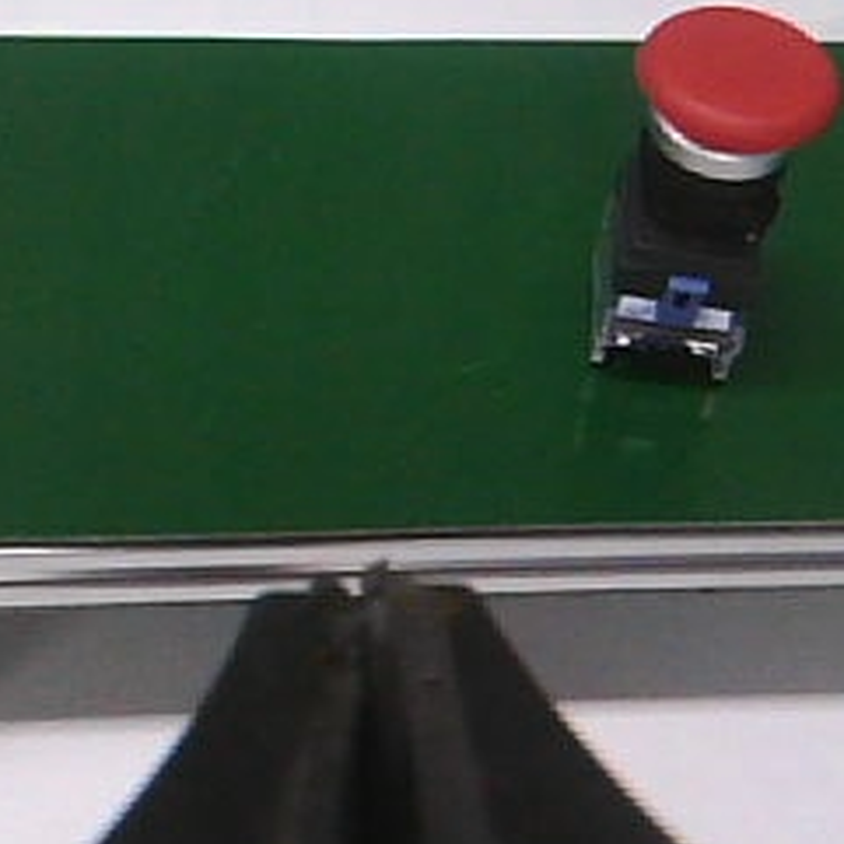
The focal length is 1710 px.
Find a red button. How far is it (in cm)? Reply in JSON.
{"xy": [737, 78], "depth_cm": 32.6}
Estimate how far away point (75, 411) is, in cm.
34.8
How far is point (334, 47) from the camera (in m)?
0.43
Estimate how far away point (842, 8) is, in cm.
56.1
